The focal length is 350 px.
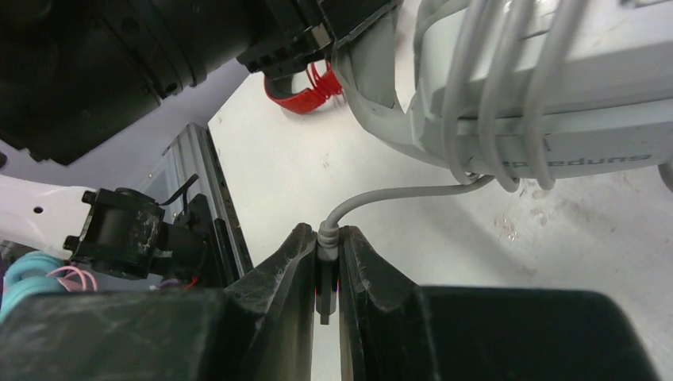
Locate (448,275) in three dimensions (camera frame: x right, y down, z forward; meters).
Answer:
(0.087, 0.064, 0.260)

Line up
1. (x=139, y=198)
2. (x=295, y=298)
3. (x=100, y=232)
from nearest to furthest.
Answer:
(x=295, y=298)
(x=100, y=232)
(x=139, y=198)

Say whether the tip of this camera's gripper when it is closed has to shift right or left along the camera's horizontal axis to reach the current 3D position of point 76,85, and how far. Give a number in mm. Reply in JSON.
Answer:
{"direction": "left", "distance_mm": 91}

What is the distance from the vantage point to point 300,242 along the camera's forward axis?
117mm

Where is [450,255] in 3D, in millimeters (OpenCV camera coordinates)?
(89, 51, 264)

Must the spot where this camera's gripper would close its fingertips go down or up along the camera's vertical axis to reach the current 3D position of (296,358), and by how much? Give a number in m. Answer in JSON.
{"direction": "down", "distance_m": 0.019}

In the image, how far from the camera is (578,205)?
0.226 meters

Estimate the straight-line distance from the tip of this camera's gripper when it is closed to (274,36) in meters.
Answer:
0.093

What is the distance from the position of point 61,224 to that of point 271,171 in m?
0.220

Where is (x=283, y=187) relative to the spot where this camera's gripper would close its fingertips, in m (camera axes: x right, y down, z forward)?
(-0.057, -0.021, 0.264)

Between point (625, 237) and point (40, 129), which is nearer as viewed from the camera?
point (40, 129)

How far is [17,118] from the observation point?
119 millimetres

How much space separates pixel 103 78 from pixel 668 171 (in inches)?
11.71

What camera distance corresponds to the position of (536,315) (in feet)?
0.106

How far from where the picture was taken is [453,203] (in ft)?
0.915

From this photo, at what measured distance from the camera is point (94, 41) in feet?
0.408

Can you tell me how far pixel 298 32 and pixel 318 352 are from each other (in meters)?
0.258

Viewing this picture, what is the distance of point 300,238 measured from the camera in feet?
0.397

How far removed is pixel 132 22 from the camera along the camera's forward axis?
129 millimetres

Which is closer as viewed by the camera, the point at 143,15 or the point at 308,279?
the point at 308,279

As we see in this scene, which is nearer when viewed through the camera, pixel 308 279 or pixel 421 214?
pixel 308 279

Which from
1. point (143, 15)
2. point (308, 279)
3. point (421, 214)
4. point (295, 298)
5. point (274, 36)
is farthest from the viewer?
point (421, 214)

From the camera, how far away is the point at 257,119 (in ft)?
1.669

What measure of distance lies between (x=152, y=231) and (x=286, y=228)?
0.476 ft

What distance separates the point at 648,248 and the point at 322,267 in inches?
7.99

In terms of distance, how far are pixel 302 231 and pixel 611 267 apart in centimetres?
19.5

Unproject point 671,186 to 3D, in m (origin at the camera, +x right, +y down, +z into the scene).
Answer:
(0.200, -0.002, 0.201)
